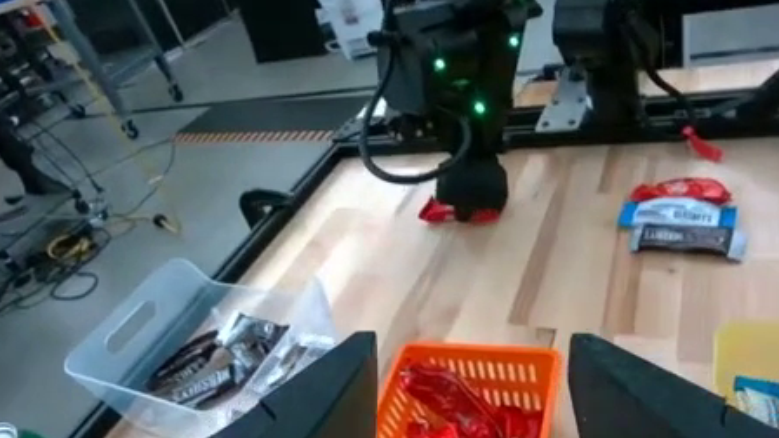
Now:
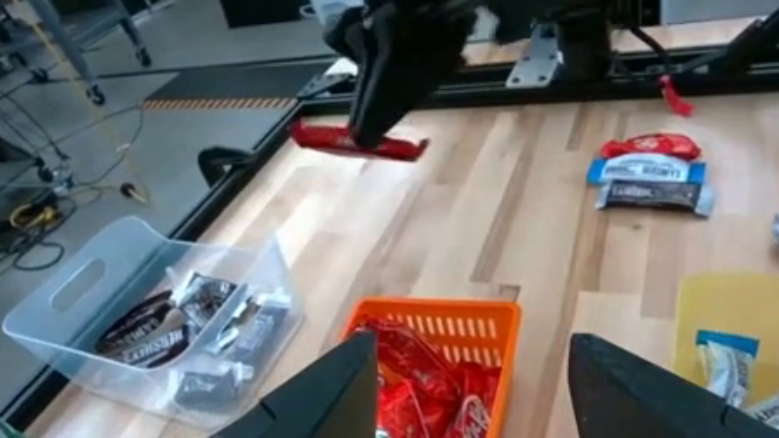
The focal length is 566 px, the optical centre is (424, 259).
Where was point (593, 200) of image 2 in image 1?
[626, 244]
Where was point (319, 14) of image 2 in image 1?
[344, 49]
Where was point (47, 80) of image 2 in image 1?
[85, 116]
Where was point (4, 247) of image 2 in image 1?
[41, 277]
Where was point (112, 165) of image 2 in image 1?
[145, 197]
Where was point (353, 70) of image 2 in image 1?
[385, 112]
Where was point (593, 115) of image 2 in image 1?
[623, 158]
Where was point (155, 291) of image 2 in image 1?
[201, 330]
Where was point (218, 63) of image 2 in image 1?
[247, 97]
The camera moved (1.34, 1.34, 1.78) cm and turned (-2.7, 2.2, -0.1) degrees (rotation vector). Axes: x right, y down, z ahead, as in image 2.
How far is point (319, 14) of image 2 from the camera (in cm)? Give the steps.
Same point in image 1: (344, 49)
Lens distortion: small
With the camera's turn undone = (344, 49) rotated by (2.7, -2.2, 0.1) degrees = (320, 16)
Shift in y = 16 - 14 = 2 px, too small to triangulate
Depth ≈ 383.6 cm
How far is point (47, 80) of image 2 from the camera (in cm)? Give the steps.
Same point in image 1: (85, 116)
Lens distortion: small
With the camera's turn undone = (85, 116) rotated by (2.7, -2.2, 0.1) degrees = (50, 83)
Shift in x = 50 - 47 = 3 px, too small to triangulate
Depth ≈ 439.8 cm
